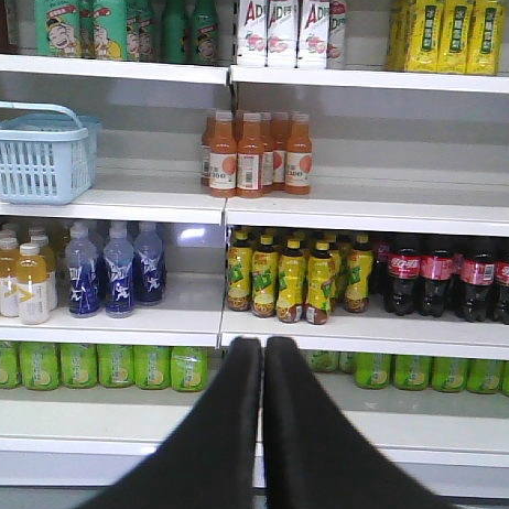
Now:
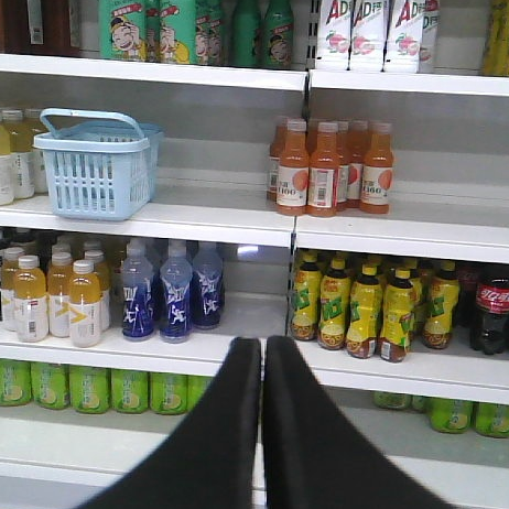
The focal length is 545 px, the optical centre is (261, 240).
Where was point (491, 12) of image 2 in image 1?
[391, 15]
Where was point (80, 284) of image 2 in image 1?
[27, 266]
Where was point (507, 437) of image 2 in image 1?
[421, 390]
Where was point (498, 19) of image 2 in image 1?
[396, 21]
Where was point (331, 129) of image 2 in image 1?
[254, 119]
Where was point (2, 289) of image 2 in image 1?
out of view
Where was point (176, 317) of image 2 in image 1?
[120, 294]
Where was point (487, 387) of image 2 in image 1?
[396, 340]
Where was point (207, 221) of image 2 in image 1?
[145, 204]
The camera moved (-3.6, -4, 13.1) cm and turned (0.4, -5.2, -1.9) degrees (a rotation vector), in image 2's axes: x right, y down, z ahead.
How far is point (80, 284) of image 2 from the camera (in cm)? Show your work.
In image 1: (27, 266)
Lens distortion: small
Without the rotation = (27, 266) rotated by (-0.4, 5.2, 1.9) degrees = (83, 262)
Shift in y = 262 - 284 = -22 px
Pixels from centre = 262 - 240 = 22 px
Depth = (focal length * move down - pixels from centre * move ahead) / shift = (545 * (-4) - 22 * 13.1) / (-22) = (-2180 - 288.2) / (-22) = -2468.2 / (-22) = 112.2 cm
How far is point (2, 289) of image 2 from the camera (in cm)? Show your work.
In image 1: out of view, so can't triangulate
Estimated depth: about 119.4 cm
